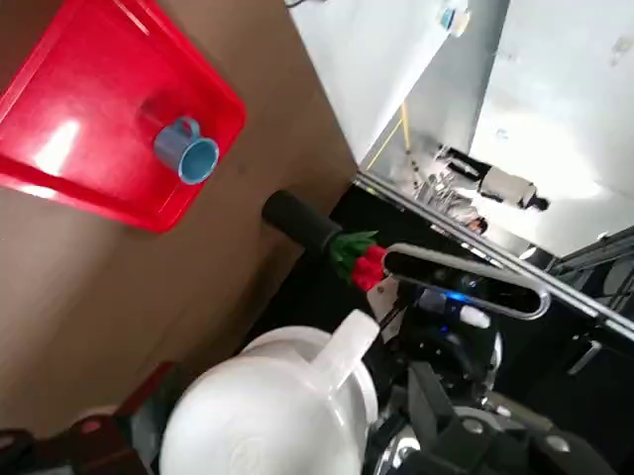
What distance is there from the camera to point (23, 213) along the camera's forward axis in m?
0.478

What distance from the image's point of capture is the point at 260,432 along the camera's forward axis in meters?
0.131

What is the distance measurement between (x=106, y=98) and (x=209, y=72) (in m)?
0.148

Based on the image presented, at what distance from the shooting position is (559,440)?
0.089 m

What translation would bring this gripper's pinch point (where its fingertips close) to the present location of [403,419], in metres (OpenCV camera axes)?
(0.057, 0.051, 0.065)

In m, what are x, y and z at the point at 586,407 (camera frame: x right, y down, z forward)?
(0.795, 0.488, 1.129)

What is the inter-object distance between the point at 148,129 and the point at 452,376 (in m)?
0.524

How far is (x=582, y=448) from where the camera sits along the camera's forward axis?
0.285 feet

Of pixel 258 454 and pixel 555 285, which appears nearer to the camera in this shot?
pixel 258 454

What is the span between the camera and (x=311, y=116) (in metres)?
0.916

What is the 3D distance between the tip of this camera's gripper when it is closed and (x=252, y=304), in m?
1.123

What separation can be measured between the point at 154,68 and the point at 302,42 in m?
0.331

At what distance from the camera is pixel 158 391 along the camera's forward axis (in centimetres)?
12.1

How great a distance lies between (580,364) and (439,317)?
3.879ft

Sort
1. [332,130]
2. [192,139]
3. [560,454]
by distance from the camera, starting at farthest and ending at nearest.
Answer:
[332,130], [192,139], [560,454]

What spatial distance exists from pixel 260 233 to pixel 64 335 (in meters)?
0.502

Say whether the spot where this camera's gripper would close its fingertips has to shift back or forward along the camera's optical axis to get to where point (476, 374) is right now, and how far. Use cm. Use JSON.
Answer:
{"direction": "forward", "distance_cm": 9.7}

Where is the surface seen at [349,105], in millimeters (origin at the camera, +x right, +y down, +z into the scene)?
(83, -373, 1039)

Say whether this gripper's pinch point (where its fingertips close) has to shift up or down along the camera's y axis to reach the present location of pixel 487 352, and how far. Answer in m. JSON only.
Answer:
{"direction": "down", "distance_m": 0.024}

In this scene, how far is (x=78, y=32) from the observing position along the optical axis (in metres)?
0.419

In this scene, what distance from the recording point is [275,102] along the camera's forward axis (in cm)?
77.4

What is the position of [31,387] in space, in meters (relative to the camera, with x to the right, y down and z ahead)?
(-0.491, 0.247, 0.650)

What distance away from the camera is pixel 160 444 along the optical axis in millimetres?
131

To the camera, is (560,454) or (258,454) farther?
(258,454)

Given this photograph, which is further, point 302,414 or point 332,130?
point 332,130

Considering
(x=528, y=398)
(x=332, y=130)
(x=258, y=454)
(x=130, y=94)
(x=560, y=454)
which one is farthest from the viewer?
(x=528, y=398)

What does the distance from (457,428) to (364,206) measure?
1.293 m
